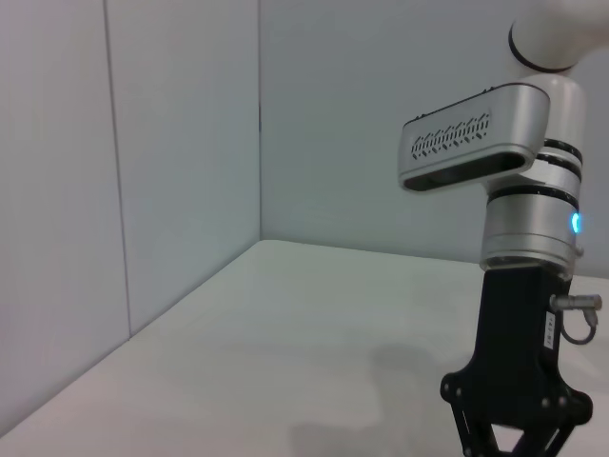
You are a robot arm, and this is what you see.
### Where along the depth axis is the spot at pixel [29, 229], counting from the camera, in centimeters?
49.1 cm

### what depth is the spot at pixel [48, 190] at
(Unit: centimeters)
50.6 cm

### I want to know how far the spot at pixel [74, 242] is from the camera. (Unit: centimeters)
54.7 cm

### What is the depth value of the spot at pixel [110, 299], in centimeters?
61.2 cm

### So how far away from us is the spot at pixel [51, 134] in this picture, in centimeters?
50.2 cm

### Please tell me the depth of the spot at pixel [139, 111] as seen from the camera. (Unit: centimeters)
61.8 cm

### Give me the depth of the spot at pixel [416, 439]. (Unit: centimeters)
49.8 cm

